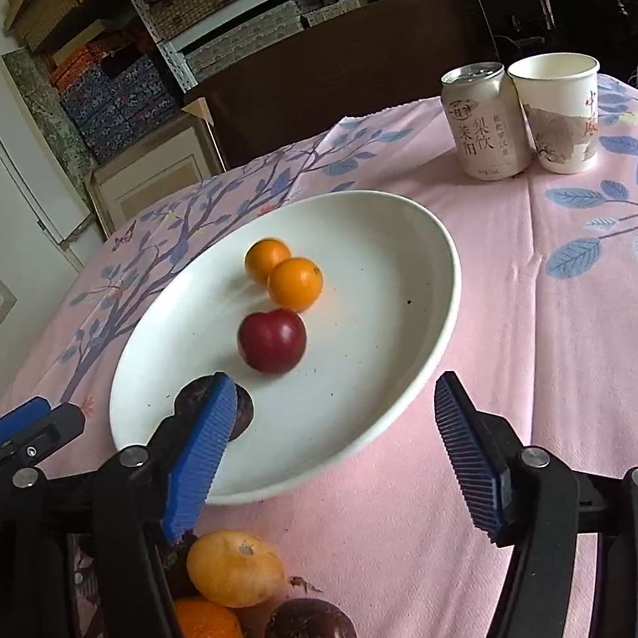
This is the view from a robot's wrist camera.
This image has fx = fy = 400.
**Counting the red fruit at (271, 341) and the paper cup, how many lie further right in the image than the paper cup: none or one?
[A] one [B] none**
[B]

**If a detector's box slid from the red fruit at (271, 341) onto the paper cup by mistake, did it slide right or left?
[A] left [B] right**
[B]

